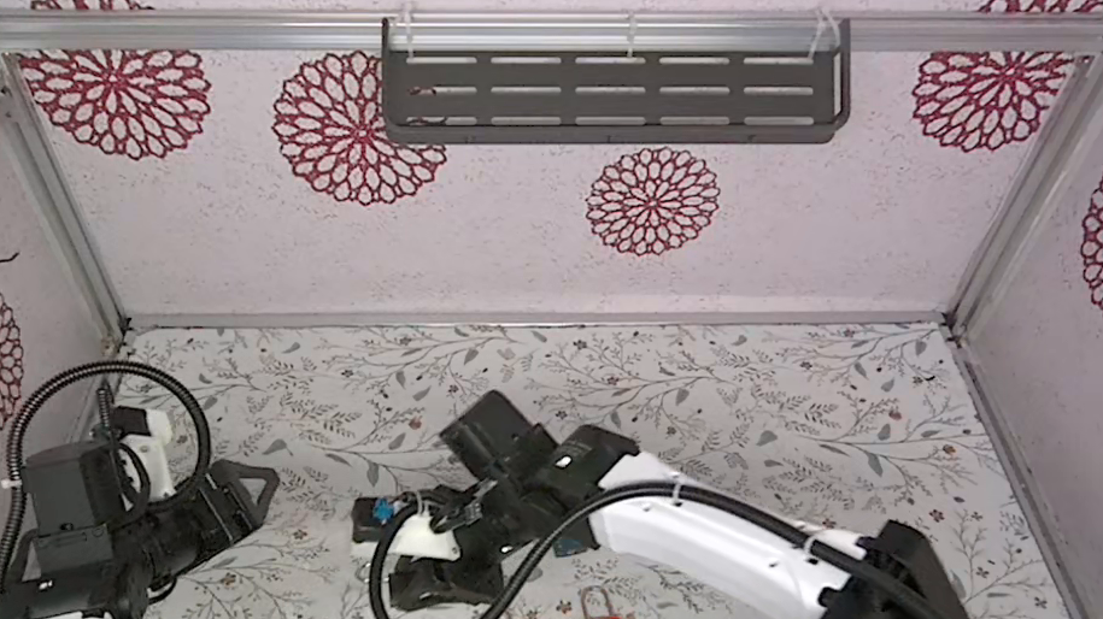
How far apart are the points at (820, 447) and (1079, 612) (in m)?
0.330
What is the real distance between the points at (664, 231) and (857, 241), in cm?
25.6
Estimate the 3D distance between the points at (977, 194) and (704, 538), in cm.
81.2
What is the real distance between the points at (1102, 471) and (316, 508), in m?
0.895
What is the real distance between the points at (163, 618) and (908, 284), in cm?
105.2
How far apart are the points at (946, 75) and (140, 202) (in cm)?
96.6
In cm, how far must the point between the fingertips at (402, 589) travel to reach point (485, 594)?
11.0
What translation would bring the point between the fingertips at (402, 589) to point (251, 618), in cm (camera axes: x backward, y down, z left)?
-12.6, 5.7, 17.5
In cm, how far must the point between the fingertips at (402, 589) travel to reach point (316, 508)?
25.0
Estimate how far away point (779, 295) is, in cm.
126.7
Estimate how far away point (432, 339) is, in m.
1.223
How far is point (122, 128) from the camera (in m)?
1.043
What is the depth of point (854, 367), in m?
1.191
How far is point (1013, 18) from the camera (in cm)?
95.3
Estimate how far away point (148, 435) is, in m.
0.760
